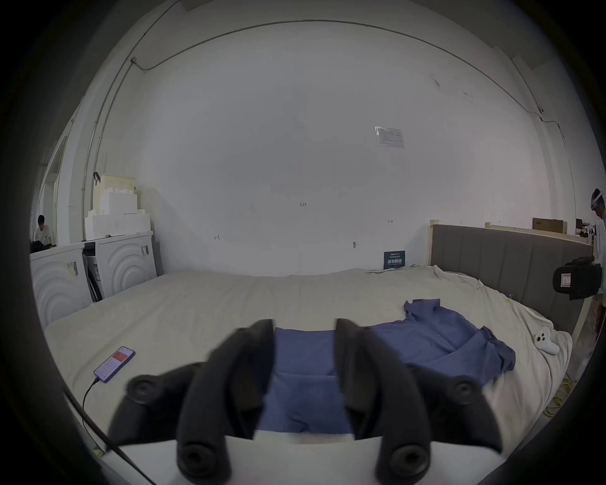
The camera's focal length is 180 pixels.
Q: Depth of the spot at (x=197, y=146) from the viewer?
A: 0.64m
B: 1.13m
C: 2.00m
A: B
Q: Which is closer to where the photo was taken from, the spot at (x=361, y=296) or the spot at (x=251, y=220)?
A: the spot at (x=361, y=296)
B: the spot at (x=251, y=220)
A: A
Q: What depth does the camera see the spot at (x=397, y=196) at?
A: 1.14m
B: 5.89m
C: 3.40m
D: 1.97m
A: A
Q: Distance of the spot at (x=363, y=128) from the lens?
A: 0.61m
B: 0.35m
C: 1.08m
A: C
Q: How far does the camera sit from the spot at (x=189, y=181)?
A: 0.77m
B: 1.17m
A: B
